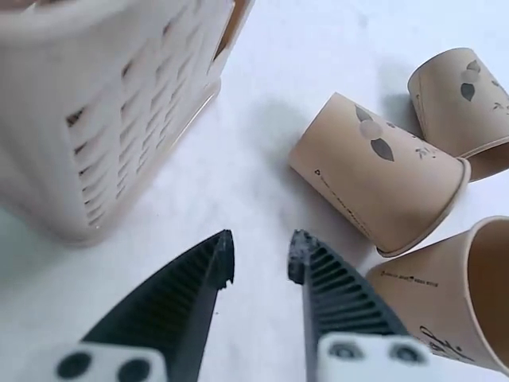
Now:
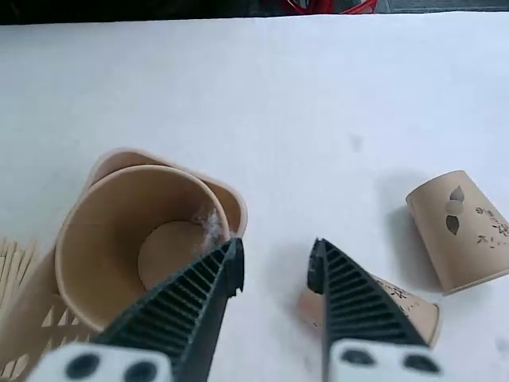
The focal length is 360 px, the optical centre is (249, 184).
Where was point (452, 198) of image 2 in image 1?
[468, 68]
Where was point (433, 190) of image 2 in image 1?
[446, 62]
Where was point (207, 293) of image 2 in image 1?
on the gripper
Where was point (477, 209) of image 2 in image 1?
[493, 82]
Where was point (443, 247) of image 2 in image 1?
[453, 117]
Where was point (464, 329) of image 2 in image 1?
hidden
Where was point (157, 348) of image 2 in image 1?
on the gripper
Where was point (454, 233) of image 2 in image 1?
[469, 99]
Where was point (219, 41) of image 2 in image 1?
out of view
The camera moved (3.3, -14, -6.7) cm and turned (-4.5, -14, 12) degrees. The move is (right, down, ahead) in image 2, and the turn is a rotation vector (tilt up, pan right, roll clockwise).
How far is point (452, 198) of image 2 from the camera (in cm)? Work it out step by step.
In image 1: (468, 68)
Lens distortion: small
Without the rotation = (468, 68) rotated by (4.5, 14, -12) degrees = (582, -57)
Parallax in y = -57 - 198 = -255 px
Pixels from centre = -57 - 184 = -241 px
Depth = (focal length * move down - pixels from centre * move ahead) / parallax = (360 * (-14) - (-241) * (-6.7)) / (-255) = (-5040 - 1614.7) / (-255) = -6654.7 / (-255) = 26.1 cm
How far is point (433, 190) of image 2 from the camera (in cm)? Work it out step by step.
In image 1: (446, 62)
Lens distortion: small
Without the rotation = (446, 62) rotated by (4.5, 14, -12) degrees = (549, -55)
Parallax in y = -55 - 190 = -245 px
Pixels from centre = -55 - 184 = -239 px
Depth = (focal length * move down - pixels from centre * move ahead) / parallax = (360 * (-14) - (-239) * (-6.7)) / (-245) = (-5040 - 1601.3) / (-245) = -6641.3 / (-245) = 27.1 cm
